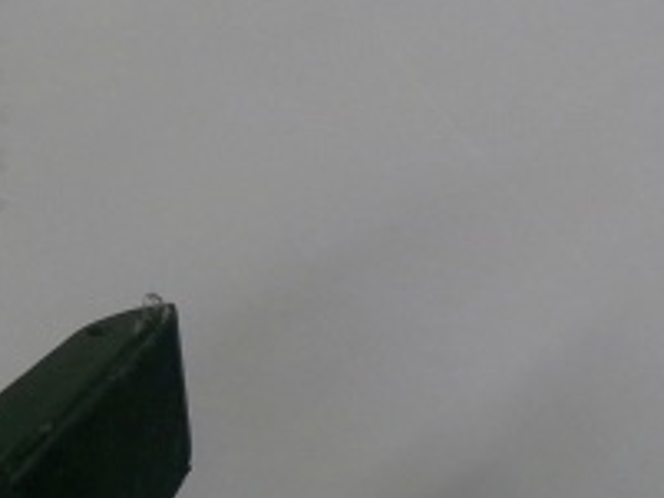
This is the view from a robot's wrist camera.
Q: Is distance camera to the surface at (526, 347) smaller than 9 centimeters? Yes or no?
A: No.
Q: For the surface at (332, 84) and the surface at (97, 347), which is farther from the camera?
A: surface at (332, 84)
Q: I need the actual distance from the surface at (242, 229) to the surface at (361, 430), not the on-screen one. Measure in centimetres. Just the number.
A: 7.3
